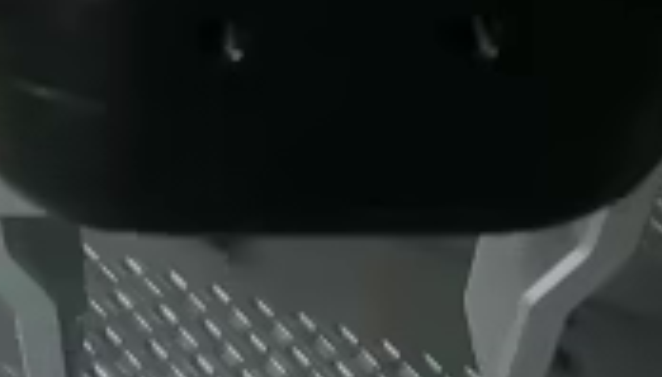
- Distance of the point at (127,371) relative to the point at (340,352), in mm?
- Approx. 97 millimeters.
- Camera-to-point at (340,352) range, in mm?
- Approx. 501 millimeters.
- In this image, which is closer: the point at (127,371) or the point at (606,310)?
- The point at (127,371).
